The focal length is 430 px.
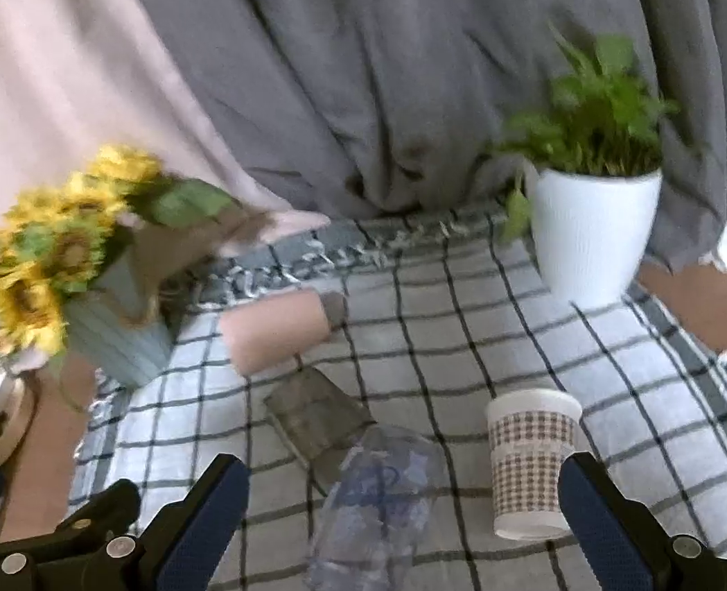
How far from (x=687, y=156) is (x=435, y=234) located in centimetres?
33.3

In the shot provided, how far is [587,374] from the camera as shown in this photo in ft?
1.130

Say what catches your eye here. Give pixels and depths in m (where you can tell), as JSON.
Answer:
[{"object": "smoked glass tumbler", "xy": [317, 420]}, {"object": "pink cup", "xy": [279, 333], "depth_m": 0.438}, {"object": "white plant pot", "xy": [594, 239], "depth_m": 0.351}, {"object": "sunflower vase", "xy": [120, 336], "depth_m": 0.434}, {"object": "patterned paper cup", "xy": [532, 465], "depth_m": 0.239}, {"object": "clear plastic cup", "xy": [376, 524]}]

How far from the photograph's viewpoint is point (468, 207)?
536mm

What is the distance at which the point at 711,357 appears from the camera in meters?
0.302

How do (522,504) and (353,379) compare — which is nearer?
(522,504)

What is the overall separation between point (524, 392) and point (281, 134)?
1.258ft

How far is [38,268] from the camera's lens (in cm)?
29.6

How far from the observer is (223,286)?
1.861 ft

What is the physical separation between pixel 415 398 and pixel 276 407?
0.125 meters

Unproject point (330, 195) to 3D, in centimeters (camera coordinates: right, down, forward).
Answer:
(-4.4, -12.9, 53.9)

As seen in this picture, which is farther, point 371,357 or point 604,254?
point 371,357

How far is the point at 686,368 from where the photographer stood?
312 mm

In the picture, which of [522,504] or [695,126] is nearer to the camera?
[522,504]

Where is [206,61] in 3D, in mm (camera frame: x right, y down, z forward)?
(-181, -268, 411)

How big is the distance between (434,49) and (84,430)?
60.6cm

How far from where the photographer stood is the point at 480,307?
44.7 centimetres

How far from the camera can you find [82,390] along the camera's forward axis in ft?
1.704
